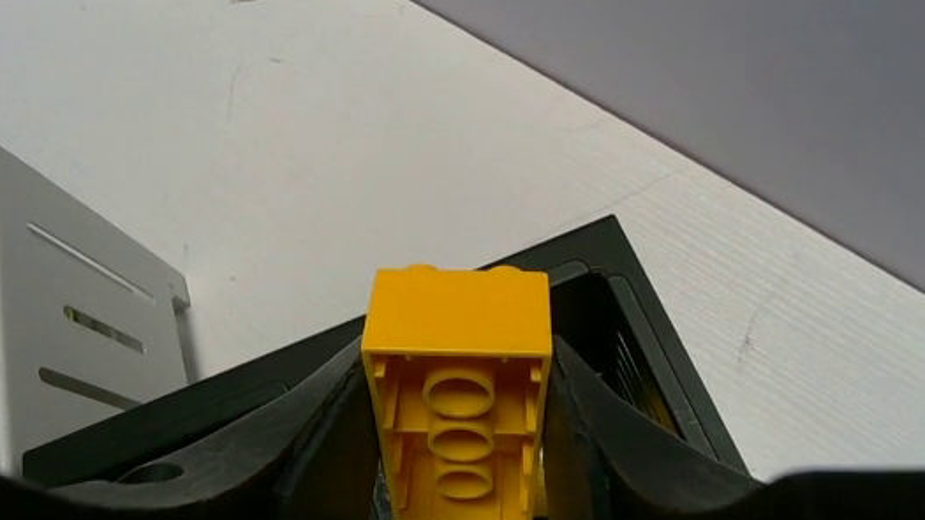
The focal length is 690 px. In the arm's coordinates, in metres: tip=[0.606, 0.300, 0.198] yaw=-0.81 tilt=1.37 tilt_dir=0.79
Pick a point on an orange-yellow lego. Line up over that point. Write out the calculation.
Orange-yellow lego: pixel (458, 344)
Spot straight below the gripper: (462, 351)
Offset right in the image: about 0.004 m
Offset up in the image: about -0.010 m
Image right, in the arm's axes = (cos(yaw), sin(yaw)) = (cos(-0.81), sin(-0.81)) = (0.689, -0.724)
Image up, in the arm's axes = (-sin(yaw), cos(yaw)) = (0.724, 0.689)
Move = offset right * image right + offset up * image up = 0.004 * (0.689, -0.724) + (-0.010) * (0.724, 0.689) = (-0.004, -0.010) m
New position = tip + move = (0.606, 0.300) + (-0.004, -0.010) = (0.602, 0.290) m
Distance to move = sqrt((-0.004)^2 + (-0.010)^2) = 0.011 m
Lined up before the move (within 0.02 m)? 0.011 < 0.02, so yes
